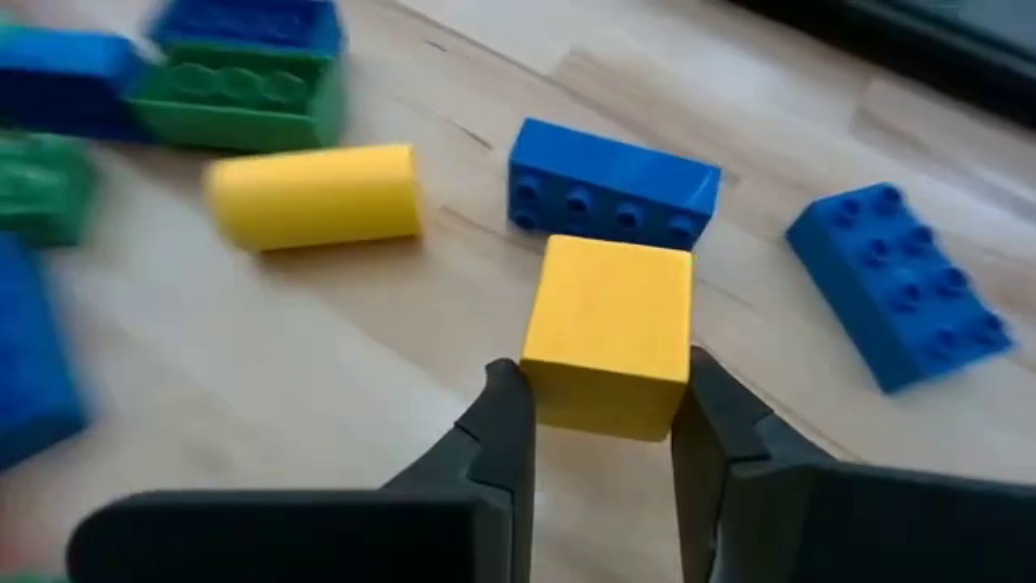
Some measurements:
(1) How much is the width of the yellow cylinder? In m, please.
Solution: 0.030
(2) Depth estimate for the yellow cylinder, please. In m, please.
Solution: 0.162
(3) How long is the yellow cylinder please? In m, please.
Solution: 0.064
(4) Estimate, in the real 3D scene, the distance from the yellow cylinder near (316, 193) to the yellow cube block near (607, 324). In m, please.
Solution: 0.109
